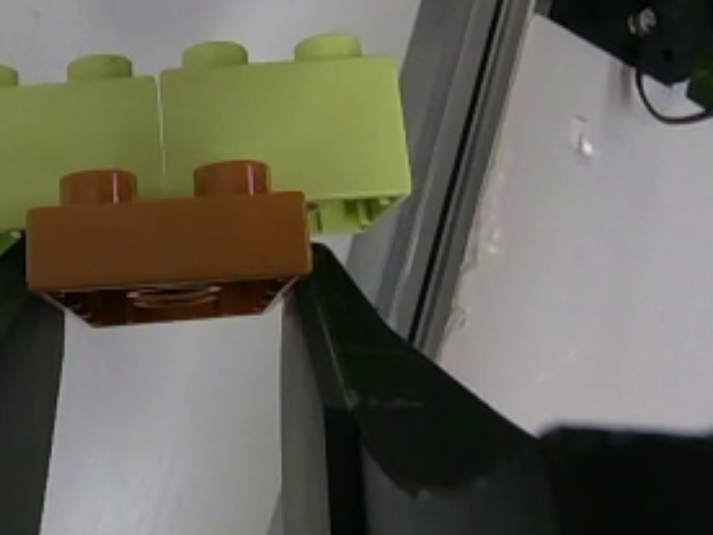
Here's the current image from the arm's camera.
the orange-brown brick seen at (164, 257) distance from lens (centimeters):
11
viewer distance to point (352, 86) (centimeters):
14
point (161, 295) camera range (centimeters):
13
